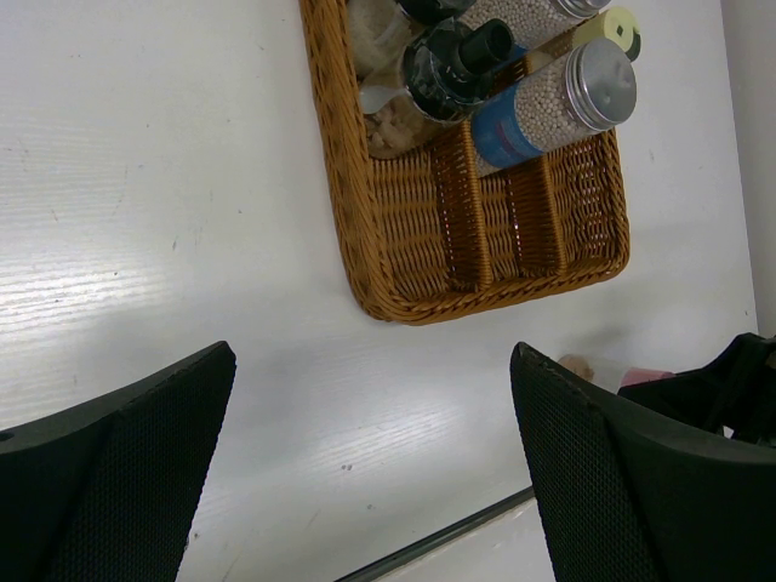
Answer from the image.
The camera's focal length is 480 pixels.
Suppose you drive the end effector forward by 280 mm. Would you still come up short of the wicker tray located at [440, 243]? No
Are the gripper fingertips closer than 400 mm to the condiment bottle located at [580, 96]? Yes
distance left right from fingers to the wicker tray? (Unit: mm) Right: 51 mm
